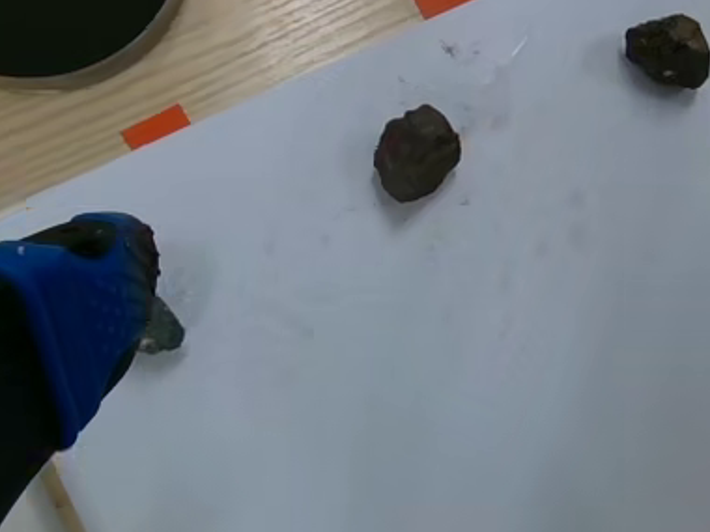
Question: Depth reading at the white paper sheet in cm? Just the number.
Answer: 22.3

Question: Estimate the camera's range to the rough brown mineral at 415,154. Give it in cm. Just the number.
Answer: 21.2

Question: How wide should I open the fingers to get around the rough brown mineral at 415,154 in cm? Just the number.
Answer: 2.5

